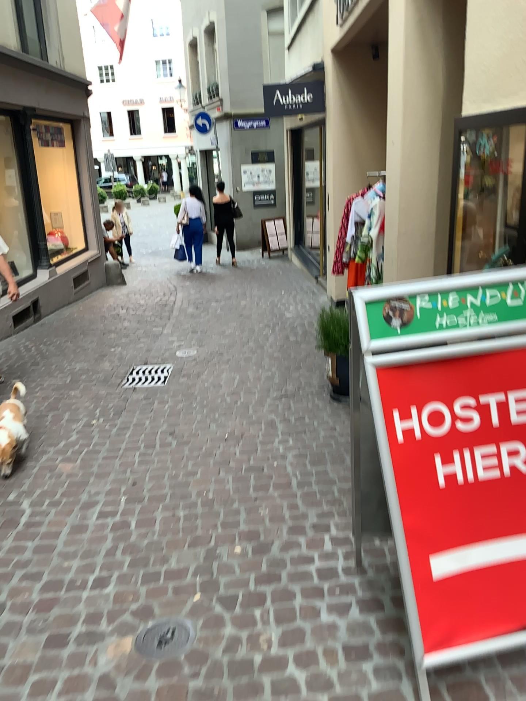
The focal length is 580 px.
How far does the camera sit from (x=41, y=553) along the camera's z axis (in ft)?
8.30

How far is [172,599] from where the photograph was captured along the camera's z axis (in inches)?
85.7

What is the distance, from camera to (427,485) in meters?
1.74

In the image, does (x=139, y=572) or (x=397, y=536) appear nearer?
(x=397, y=536)

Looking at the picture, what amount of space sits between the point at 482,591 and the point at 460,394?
0.59 meters

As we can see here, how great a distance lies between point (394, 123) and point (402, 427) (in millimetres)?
2545

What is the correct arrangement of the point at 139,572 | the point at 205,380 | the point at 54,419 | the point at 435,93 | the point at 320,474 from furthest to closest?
the point at 205,380
the point at 54,419
the point at 435,93
the point at 320,474
the point at 139,572

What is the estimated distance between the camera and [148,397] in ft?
14.2

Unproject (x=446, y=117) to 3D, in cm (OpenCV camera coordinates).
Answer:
(86, -105, 270)

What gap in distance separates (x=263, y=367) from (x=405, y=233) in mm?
1754

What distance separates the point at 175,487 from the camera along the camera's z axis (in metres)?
3.00

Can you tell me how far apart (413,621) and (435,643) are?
0.40 feet

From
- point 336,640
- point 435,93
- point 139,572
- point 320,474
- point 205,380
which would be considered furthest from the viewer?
point 205,380

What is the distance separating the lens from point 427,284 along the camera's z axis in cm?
174

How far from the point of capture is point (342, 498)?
9.16 feet

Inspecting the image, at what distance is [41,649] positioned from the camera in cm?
198

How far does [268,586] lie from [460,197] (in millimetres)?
1842

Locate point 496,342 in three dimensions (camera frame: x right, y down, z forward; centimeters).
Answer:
(70, 0, 175)

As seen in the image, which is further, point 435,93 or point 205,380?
point 205,380

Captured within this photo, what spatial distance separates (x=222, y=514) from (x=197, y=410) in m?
1.37

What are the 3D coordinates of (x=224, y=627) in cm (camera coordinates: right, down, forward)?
(-13, 98, 201)

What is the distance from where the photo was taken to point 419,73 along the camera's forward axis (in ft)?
11.3
